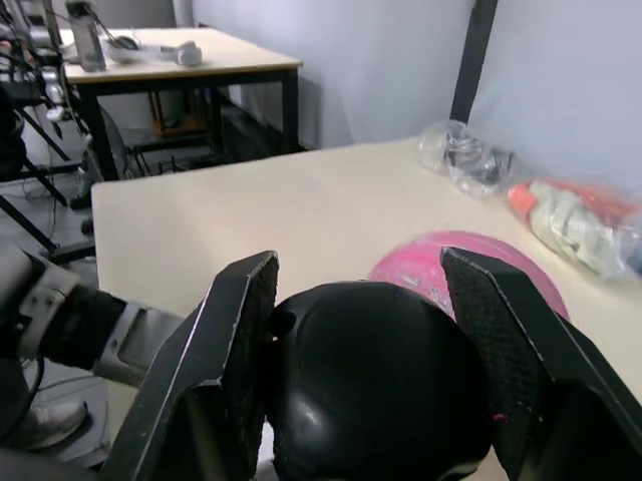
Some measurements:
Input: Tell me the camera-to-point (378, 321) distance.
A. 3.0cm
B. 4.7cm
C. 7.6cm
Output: C.
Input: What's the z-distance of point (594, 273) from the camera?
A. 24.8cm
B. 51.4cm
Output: B.
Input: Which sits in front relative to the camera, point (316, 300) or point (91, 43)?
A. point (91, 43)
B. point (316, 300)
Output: B.
